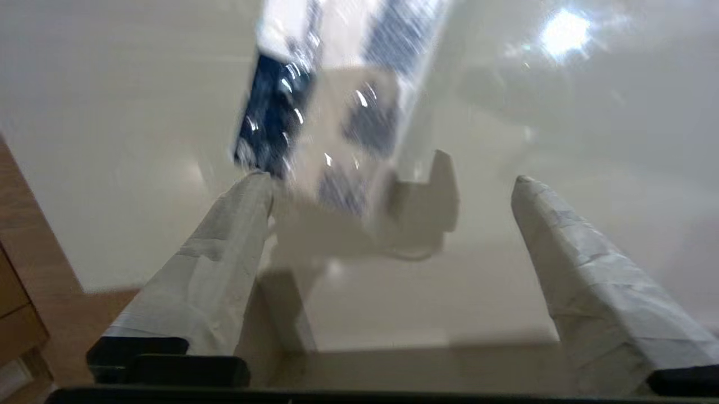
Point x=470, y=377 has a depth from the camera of 47.9 cm.
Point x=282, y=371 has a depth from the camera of 54.3 cm.
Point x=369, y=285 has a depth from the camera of 50.2 cm.
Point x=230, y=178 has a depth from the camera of 27.3 cm.
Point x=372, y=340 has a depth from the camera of 52.7 cm.
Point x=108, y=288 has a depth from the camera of 33.4 cm.
